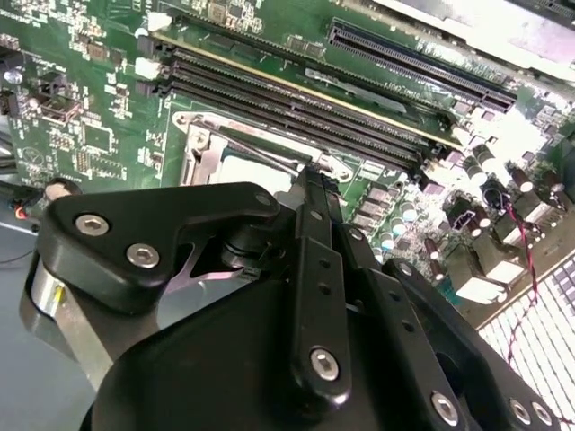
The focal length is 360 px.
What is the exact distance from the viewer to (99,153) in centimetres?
20.9

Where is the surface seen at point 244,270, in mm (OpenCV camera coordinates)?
(-12, 17, 108)

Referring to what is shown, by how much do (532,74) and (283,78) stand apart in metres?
0.08

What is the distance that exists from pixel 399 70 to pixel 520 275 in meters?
0.14

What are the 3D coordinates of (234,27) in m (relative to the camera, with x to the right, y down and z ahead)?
(-0.023, -0.084, 0.159)

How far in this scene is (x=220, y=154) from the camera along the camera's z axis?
19.4 centimetres

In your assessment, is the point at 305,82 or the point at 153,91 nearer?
the point at 305,82

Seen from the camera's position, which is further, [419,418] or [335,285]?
[335,285]

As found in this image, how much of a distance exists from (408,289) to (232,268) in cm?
5.4

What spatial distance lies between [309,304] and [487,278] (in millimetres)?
177

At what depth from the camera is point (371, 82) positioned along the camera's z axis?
16.9 centimetres

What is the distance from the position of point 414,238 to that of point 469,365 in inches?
5.73

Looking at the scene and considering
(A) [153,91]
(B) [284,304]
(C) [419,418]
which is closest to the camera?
(C) [419,418]

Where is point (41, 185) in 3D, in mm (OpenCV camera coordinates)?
(-159, -18, 229)

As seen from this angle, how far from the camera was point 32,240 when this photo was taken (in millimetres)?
244

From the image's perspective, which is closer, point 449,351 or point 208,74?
point 449,351

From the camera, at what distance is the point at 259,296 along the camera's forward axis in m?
0.08

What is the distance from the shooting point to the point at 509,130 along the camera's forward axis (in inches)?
7.01

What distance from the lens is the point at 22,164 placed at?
0.22m

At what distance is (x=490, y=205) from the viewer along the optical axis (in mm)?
193

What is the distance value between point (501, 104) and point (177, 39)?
0.468 ft

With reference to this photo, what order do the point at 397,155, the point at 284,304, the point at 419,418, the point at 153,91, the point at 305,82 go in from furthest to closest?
the point at 397,155
the point at 153,91
the point at 305,82
the point at 284,304
the point at 419,418

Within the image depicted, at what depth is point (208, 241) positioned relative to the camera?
0.11 meters
